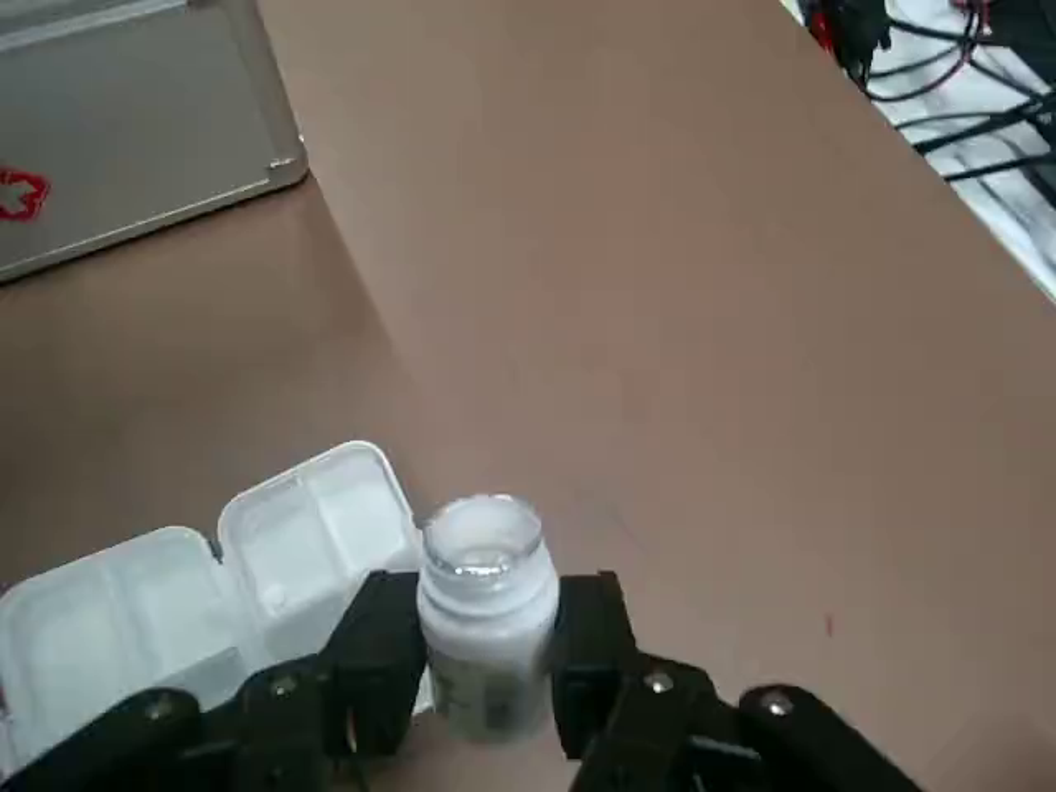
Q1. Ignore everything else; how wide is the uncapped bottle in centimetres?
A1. about 2.6cm

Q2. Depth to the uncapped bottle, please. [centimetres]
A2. about 11.5cm

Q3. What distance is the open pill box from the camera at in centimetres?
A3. about 25.7cm

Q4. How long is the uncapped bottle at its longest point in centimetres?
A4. about 5.3cm

